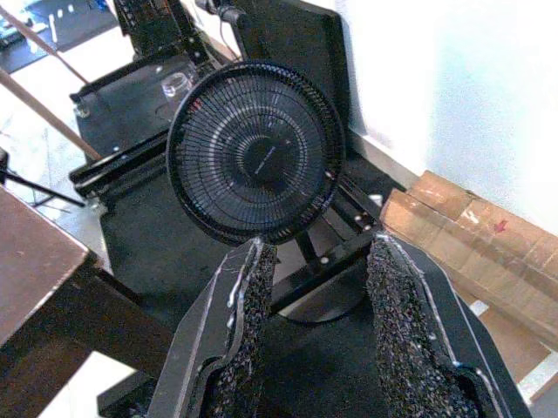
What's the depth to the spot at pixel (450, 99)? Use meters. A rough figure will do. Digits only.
0.75
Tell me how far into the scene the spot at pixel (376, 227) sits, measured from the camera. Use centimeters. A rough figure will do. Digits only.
86
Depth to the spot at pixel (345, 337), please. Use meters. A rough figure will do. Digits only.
0.86
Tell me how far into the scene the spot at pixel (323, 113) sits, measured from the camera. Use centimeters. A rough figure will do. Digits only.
68
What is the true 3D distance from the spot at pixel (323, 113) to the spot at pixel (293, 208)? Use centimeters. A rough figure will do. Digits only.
19
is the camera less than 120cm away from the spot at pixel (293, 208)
Yep.
